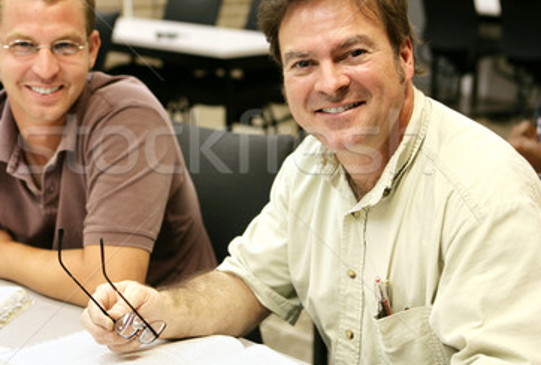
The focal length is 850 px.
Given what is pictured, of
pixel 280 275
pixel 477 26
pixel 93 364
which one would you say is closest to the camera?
pixel 93 364

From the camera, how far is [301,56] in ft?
4.34

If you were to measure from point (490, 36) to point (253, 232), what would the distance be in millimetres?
5177

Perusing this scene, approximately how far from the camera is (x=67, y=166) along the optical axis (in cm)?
171

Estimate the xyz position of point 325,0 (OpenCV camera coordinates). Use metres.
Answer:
(0.08, -0.28, 1.29)

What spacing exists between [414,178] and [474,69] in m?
4.96

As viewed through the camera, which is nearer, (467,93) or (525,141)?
(525,141)

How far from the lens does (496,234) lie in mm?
1148

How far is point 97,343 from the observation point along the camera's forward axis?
1314 mm

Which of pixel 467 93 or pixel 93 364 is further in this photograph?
pixel 467 93

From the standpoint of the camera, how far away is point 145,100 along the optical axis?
1.77 metres

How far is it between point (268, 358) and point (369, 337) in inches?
7.3

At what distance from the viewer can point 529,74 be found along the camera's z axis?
5.79 metres

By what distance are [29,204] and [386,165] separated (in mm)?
792

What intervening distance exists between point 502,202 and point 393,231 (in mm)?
193

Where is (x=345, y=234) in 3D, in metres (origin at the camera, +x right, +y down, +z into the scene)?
(0.12, 0.08, 1.36)

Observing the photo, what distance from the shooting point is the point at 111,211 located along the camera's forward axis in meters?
1.61

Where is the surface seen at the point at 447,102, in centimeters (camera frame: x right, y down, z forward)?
(143, -65, 693)

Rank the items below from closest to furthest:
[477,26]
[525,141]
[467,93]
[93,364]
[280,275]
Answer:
[93,364]
[280,275]
[525,141]
[477,26]
[467,93]

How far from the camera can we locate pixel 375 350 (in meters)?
1.35

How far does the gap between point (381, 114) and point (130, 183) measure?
22.0 inches

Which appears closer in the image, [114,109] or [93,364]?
[93,364]

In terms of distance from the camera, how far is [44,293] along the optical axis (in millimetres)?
1576
